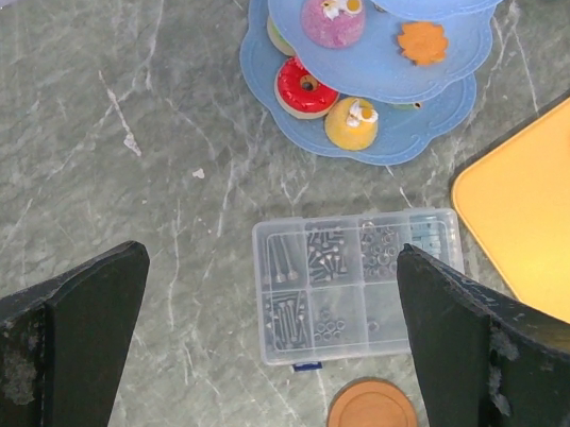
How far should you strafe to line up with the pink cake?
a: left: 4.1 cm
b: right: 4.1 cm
b: right: 4.1 cm
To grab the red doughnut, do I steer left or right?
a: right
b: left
a: right
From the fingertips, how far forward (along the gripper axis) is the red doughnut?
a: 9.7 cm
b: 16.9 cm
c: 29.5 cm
c: 29.5 cm
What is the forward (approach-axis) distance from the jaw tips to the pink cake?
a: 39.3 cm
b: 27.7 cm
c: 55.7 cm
b: 27.7 cm
